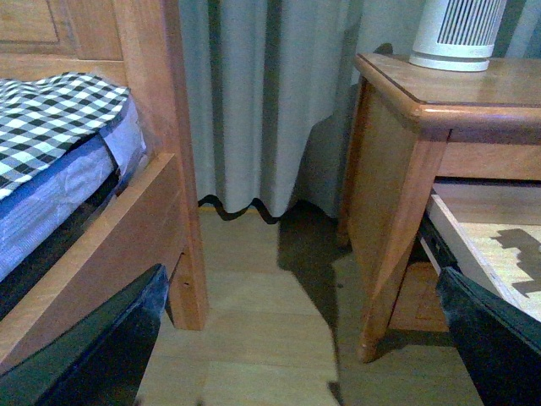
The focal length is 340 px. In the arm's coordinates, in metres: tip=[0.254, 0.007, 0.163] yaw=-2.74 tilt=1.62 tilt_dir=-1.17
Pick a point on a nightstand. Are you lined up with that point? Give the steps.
Nightstand: pixel (397, 169)
Going straight down, the gripper lands: below the image
Offset right in the image ≈ 0.166 m
Offset up in the image ≈ 0.341 m
Image right, in the arm's axes = (cos(yaw), sin(yaw)) = (cos(-2.74), sin(-2.74)) = (-0.920, -0.391)
Image up, in the arm's axes = (-sin(yaw), cos(yaw)) = (0.391, -0.920)
Move = offset right × image right + offset up × image up = 0.166 × (-0.920, -0.391) + 0.341 × (0.391, -0.920) = (-0.019, -0.379) m
Target = tip + move = (0.254, 0.007) + (-0.019, -0.379) = (0.235, -0.372) m
Distance to move = √((-0.019)² + (-0.379)²) = 0.379 m
Lined up (within 0.02 m)? 0.379 ≥ 0.02, so no
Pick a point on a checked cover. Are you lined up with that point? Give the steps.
Checked cover: pixel (51, 111)
Going straight down, the gripper lands: below the image
Offset right in the image ≈ -0.217 m
Offset up in the image ≈ 0.248 m
Image right, in the arm's axes = (cos(yaw), sin(yaw)) = (cos(-2.74), sin(-2.74)) = (-0.920, -0.391)
Image up, in the arm's axes = (-sin(yaw), cos(yaw)) = (0.391, -0.920)
Move = offset right × image right + offset up × image up = -0.217 × (-0.920, -0.391) + 0.248 × (0.391, -0.920) = (0.297, -0.143) m
Target = tip + move = (0.254, 0.007) + (0.297, -0.143) = (0.551, -0.136) m
Distance to move = √(0.297² + (-0.143)²) = 0.330 m
Lined up (within 0.02 m)? 0.330 ≥ 0.02, so no
